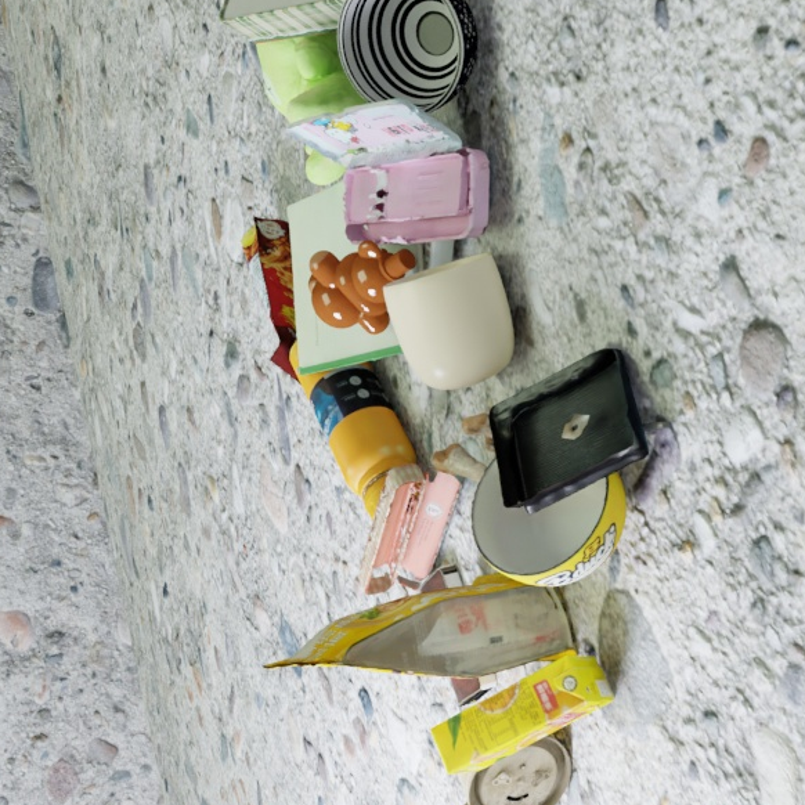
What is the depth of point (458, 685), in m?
1.218
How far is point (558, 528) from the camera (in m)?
0.909
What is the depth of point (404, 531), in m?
1.207
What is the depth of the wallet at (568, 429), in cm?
91.1
